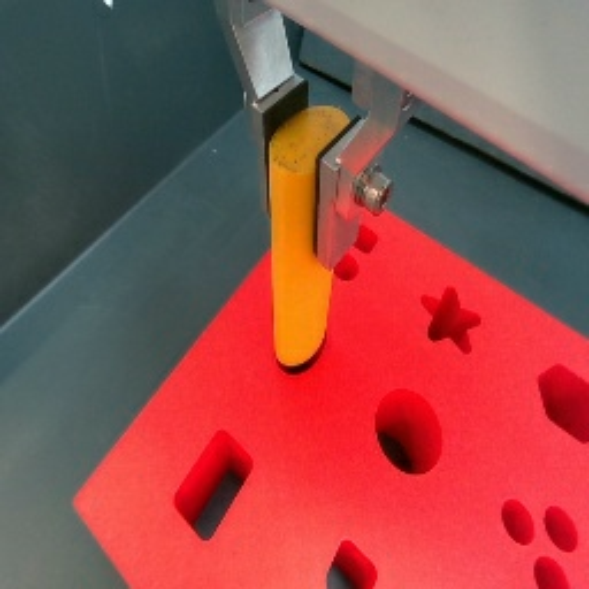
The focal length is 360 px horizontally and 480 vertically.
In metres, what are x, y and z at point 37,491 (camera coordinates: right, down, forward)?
(-0.150, 0.089, 0.214)

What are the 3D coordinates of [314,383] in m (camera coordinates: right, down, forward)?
(0.014, 0.037, 0.199)

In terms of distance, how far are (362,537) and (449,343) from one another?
0.332ft

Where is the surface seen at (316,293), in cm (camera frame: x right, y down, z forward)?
(1.3, 0.0, 16.1)

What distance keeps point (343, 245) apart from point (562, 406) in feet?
0.596

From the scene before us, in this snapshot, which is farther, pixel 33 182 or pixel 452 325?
pixel 33 182

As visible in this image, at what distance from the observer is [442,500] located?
17.2 centimetres

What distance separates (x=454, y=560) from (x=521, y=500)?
1.70 inches

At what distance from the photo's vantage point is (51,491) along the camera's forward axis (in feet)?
0.702

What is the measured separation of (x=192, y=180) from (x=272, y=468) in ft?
0.804

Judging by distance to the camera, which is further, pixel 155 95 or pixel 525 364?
pixel 155 95

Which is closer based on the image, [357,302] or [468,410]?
[468,410]

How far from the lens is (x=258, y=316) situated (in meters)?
0.219

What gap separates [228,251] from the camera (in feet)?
1.015

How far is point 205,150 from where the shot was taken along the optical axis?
0.374 meters

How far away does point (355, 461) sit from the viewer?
0.590 ft

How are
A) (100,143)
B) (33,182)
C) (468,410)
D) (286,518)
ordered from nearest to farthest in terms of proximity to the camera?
1. (286,518)
2. (468,410)
3. (33,182)
4. (100,143)

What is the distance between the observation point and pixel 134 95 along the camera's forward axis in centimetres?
30.3

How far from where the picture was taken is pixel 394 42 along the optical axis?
7.2 centimetres

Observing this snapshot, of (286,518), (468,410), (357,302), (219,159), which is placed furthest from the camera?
(219,159)

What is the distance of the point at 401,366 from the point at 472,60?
15.9cm

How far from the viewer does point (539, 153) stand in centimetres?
6.2
